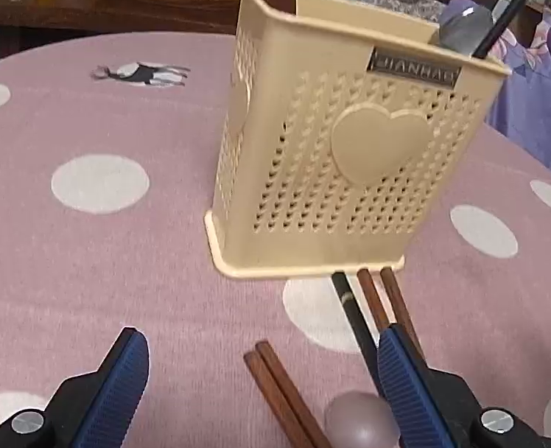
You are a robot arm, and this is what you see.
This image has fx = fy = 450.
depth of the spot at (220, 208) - 270 millimetres
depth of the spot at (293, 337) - 240 millimetres
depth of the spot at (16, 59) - 431 millimetres
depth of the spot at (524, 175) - 499 millimetres
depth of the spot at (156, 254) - 263 millimetres
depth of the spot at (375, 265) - 294 millimetres
